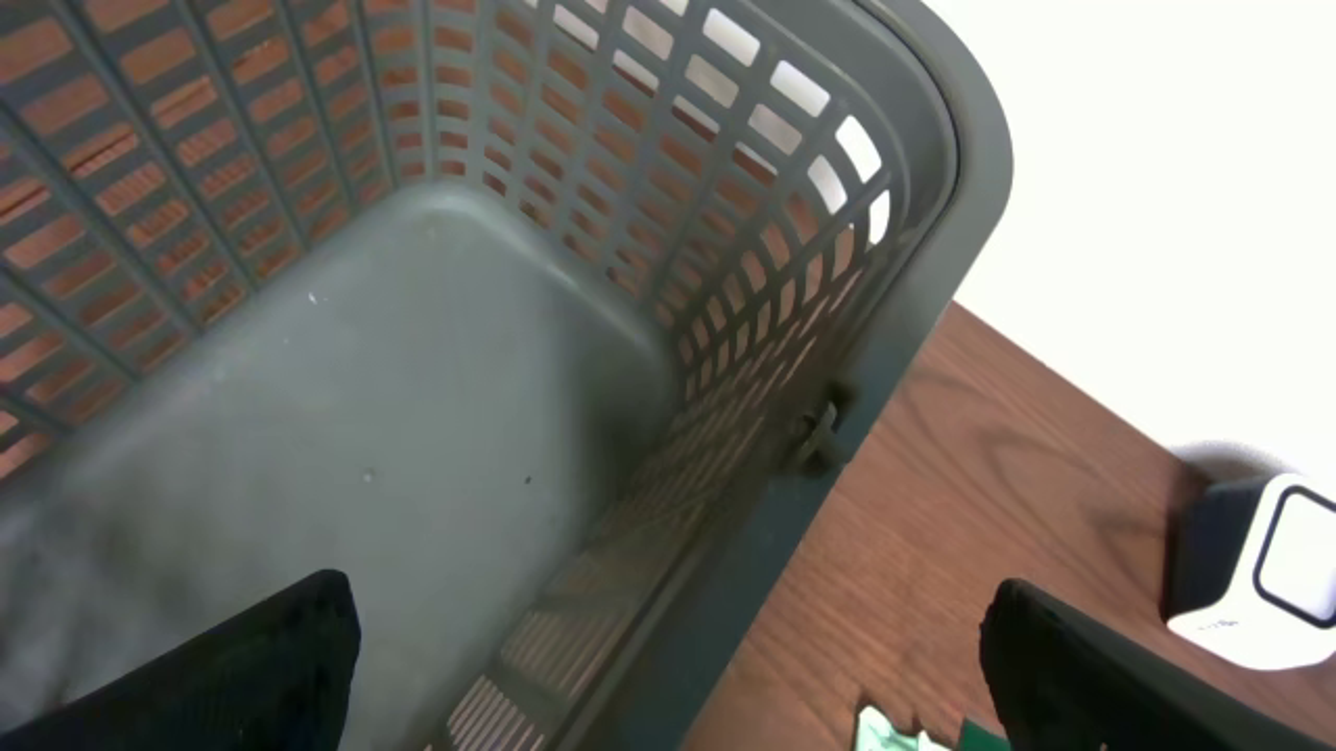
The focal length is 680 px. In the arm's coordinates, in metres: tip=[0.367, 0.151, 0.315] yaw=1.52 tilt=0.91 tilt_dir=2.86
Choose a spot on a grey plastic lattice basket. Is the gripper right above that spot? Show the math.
Grey plastic lattice basket: pixel (485, 270)
Spot straight below the gripper: (509, 664)
Offset right in the image ~ -0.042 m
Offset up in the image ~ 0.245 m
Image right, in the arm's axes = (cos(yaw), sin(yaw)) = (cos(1.52), sin(1.52)) = (0.051, 0.999)
Image up, in the arm's axes = (-sin(yaw), cos(yaw)) = (-0.999, 0.051)
Move = offset right * image right + offset up * image up = -0.042 * (0.051, 0.999) + 0.245 * (-0.999, 0.051) = (-0.247, -0.029) m
Target = tip + move = (0.367, 0.151) + (-0.247, -0.029) = (0.120, 0.122) m
Length of the move = sqrt((-0.247)**2 + (-0.029)**2) = 0.249 m
Lined up (within 0.02 m)? 0.249 >= 0.02, so no
